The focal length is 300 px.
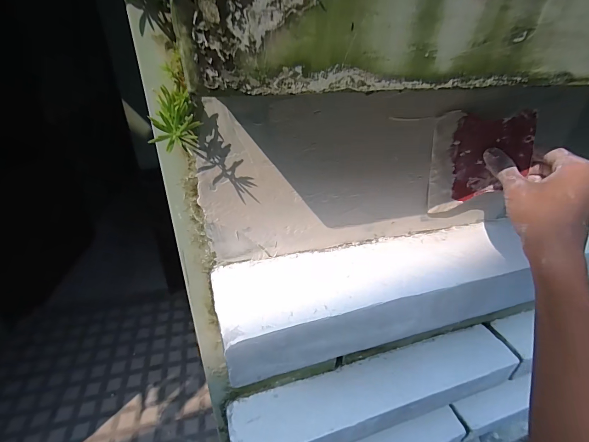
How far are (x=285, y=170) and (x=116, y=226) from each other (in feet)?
6.972

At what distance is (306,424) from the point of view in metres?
0.468

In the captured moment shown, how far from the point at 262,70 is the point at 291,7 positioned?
0.030 metres

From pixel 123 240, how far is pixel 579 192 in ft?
7.633

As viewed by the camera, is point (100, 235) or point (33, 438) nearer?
point (33, 438)

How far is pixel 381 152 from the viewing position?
1.046ft

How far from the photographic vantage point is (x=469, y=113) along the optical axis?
0.317m

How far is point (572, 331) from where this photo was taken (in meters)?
0.250

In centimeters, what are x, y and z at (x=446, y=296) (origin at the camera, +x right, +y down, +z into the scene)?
(16.9, 8.4, 33.6)

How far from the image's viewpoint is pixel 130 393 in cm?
158.3

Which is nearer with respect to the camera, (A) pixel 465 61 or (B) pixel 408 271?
(A) pixel 465 61

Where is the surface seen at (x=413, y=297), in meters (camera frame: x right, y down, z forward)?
(0.125, 0.080, 0.318)

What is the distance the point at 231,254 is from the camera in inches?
13.07

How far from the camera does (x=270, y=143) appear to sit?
0.904ft

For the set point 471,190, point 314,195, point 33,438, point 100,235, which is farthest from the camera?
point 100,235

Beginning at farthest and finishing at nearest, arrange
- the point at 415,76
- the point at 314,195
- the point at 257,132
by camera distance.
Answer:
1. the point at 314,195
2. the point at 257,132
3. the point at 415,76

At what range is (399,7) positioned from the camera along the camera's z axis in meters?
0.154

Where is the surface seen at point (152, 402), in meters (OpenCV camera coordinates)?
(-0.724, 0.926, 1.548)

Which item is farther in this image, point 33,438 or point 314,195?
point 33,438

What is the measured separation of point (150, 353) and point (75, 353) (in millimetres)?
425

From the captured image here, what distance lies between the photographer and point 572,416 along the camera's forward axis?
0.248 m

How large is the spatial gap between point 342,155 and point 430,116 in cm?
10.1

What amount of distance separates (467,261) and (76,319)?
6.979 ft
